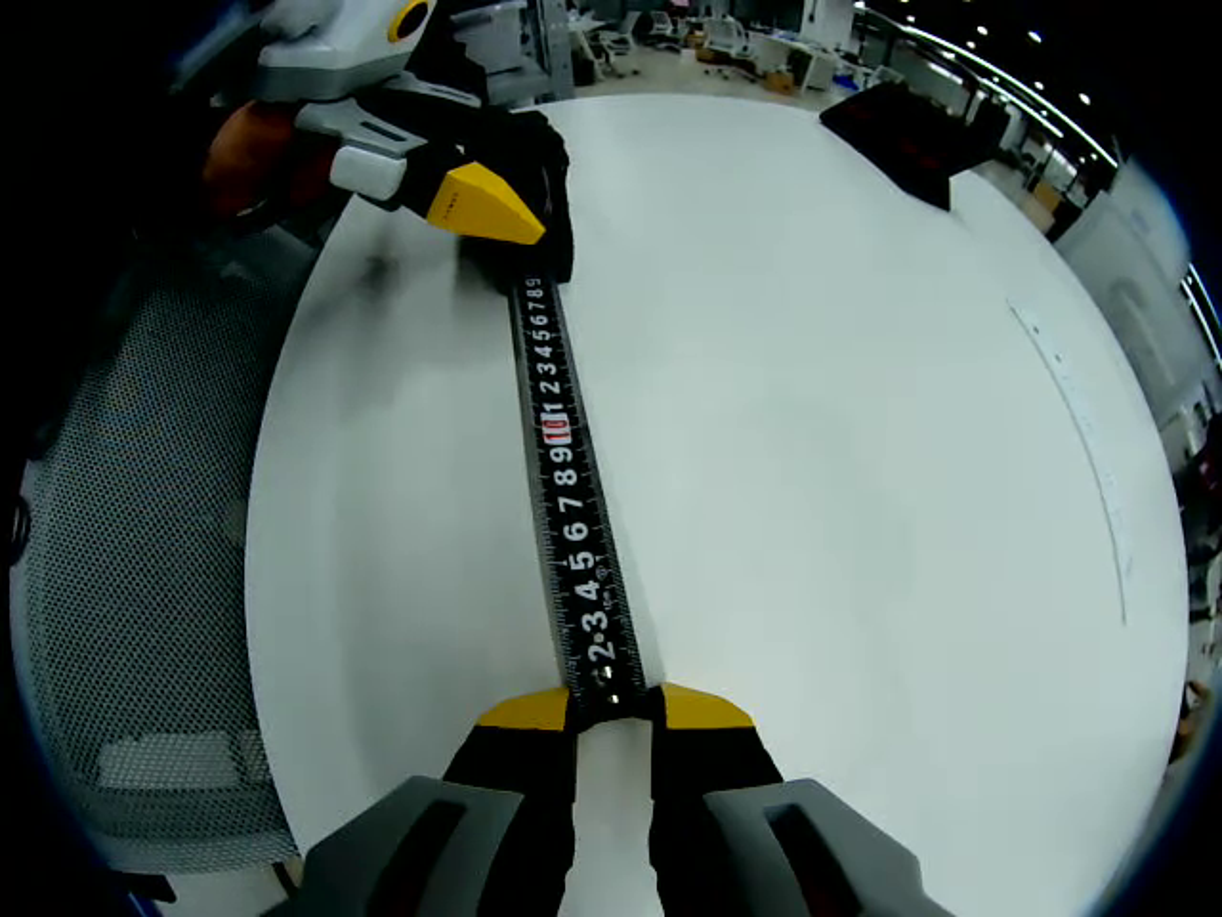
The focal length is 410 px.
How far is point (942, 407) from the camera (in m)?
0.158
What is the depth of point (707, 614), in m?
0.134
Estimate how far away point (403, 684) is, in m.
0.125
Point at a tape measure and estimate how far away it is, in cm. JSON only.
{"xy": [592, 619], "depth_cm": 11.4}
